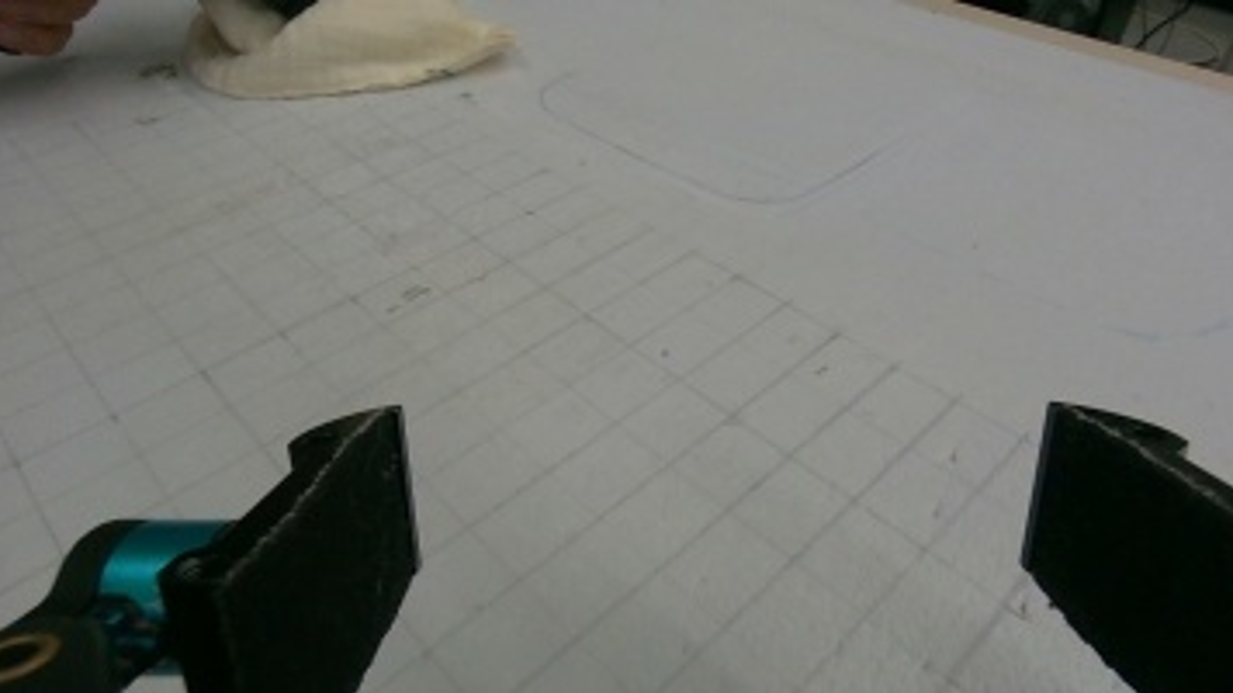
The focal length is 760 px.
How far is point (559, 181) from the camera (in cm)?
28.4
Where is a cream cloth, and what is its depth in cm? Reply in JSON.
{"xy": [361, 43], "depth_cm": 34.1}
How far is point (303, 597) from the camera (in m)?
0.072
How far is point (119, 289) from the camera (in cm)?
24.1
